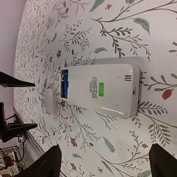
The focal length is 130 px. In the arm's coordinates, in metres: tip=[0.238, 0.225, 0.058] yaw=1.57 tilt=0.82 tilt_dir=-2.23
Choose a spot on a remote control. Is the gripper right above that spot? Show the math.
Remote control: pixel (103, 90)
Spot straight below the gripper: (133, 135)
Error right in the picture ~ -0.026 m
Error up in the picture ~ 0.051 m
Picture right, in the arm's axes = (cos(yaw), sin(yaw)) = (cos(1.57), sin(1.57)) = (0.001, 1.000)
Picture up, in the arm's axes = (-sin(yaw), cos(yaw)) = (-1.000, 0.001)
Move = error right * picture right + error up * picture up = -0.026 * (0.001, 1.000) + 0.051 * (-1.000, 0.001) = (-0.051, -0.026) m
Target = tip + move = (0.238, 0.225) + (-0.051, -0.026) = (0.187, 0.199) m
Length of the move = sqrt((-0.051)**2 + (-0.026)**2) = 0.057 m
Lined up (within 0.02 m)? 0.057 >= 0.02, so no
